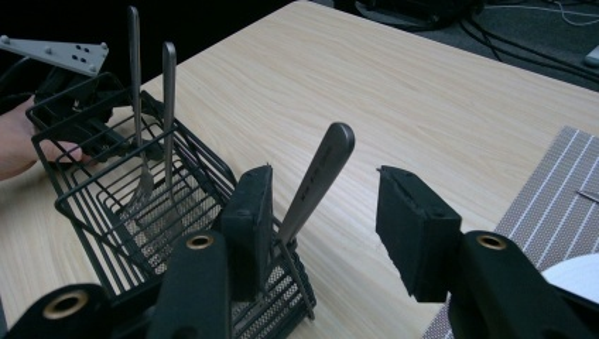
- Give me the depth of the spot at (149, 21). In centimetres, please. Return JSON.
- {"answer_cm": 106.9}
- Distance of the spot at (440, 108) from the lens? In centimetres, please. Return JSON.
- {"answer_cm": 37.1}
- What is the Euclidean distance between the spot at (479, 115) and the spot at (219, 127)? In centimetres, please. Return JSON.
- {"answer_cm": 31.7}
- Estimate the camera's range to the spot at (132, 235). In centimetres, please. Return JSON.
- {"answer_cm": 30.5}
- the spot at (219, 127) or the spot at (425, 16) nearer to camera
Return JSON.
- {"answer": "spot at (219, 127)"}
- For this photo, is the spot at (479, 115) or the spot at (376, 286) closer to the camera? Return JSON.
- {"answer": "spot at (376, 286)"}
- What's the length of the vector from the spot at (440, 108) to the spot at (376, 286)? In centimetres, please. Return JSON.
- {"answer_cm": 23.4}
